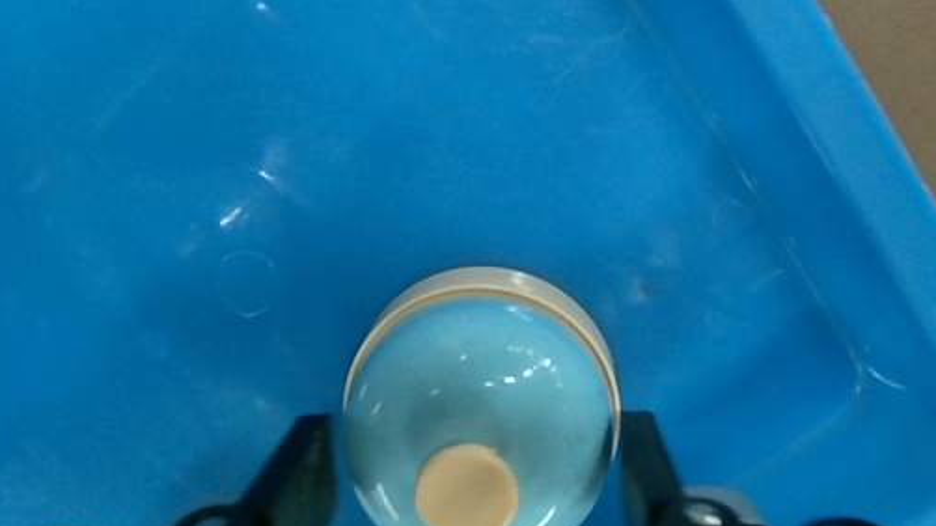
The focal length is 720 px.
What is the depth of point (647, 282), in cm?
17.3
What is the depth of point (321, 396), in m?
0.18
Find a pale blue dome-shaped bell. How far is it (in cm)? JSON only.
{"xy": [481, 411], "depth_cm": 13.8}
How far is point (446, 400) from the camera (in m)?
0.14
